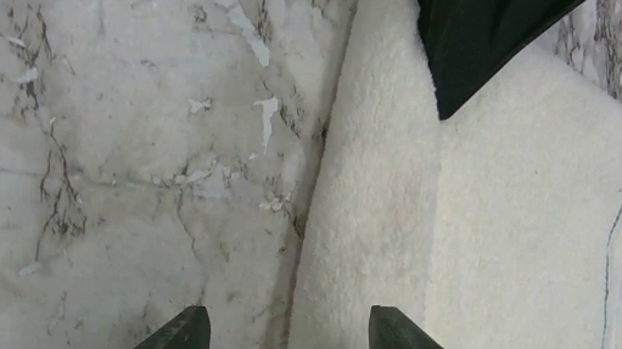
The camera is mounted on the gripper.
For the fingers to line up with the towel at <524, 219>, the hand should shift 10.5 cm right.
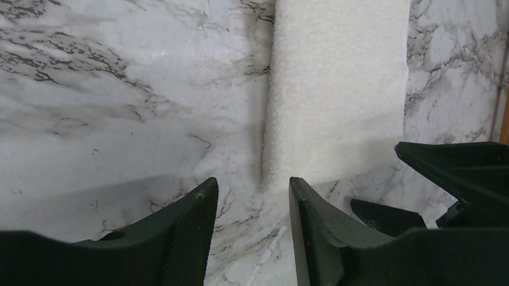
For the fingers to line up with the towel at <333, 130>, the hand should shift 6.1 cm right.
